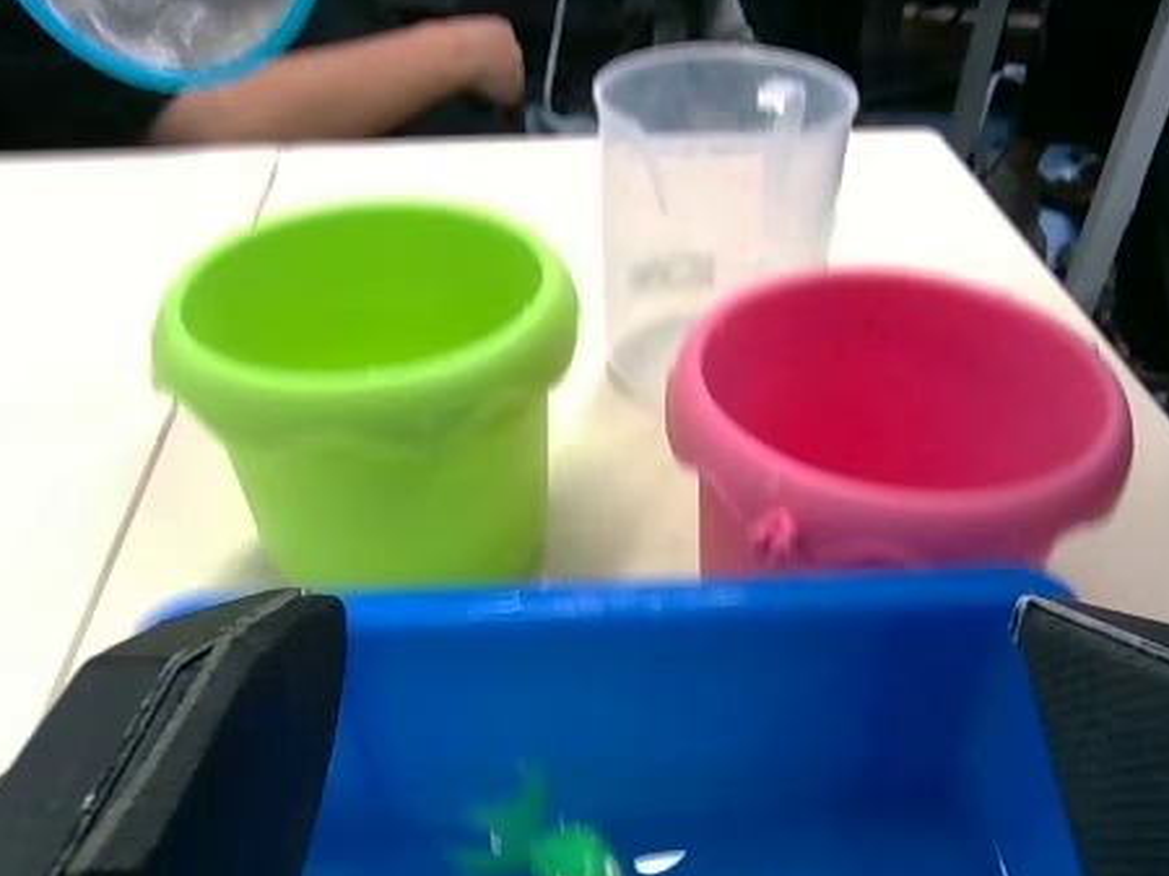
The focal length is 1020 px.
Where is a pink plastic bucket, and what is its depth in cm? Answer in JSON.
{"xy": [871, 419], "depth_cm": 30.3}
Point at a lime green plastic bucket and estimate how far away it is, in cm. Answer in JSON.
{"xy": [432, 373], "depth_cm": 23.8}
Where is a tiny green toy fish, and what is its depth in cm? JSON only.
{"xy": [559, 853], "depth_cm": 22.3}
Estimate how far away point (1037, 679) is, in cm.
9.5
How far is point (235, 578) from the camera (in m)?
0.313
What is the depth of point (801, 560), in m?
0.214
